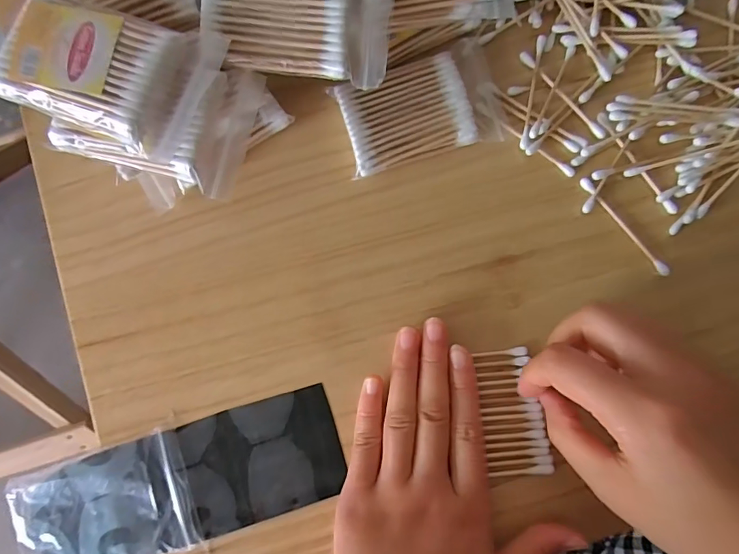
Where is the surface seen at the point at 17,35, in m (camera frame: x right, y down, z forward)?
(-0.153, -0.105, 0.198)

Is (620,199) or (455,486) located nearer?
(455,486)

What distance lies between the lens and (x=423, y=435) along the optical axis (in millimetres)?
232

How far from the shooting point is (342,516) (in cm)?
22.6

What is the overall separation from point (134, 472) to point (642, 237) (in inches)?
12.39

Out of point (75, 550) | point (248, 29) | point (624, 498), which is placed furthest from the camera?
point (75, 550)

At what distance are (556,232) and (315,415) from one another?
0.567ft

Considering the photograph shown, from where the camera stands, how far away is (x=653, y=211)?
0.874 feet

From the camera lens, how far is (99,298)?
265 mm

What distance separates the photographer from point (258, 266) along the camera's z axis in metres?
0.27

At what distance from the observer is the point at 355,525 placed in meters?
0.22

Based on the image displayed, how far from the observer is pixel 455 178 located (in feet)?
0.87

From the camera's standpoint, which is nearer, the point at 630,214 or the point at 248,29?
the point at 248,29

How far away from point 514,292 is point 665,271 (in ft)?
0.28

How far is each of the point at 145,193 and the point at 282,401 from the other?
0.14m

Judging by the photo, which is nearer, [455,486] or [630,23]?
[455,486]

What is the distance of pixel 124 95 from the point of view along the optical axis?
198 millimetres

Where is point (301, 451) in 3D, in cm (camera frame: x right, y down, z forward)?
(-3.7, 9.6, 25.0)

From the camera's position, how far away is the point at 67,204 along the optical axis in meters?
0.27

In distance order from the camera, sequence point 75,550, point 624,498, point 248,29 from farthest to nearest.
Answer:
point 75,550 → point 248,29 → point 624,498

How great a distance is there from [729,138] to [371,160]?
8.00 inches

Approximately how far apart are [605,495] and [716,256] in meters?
0.16

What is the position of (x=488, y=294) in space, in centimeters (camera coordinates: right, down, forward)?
(6.8, 1.0, 26.0)
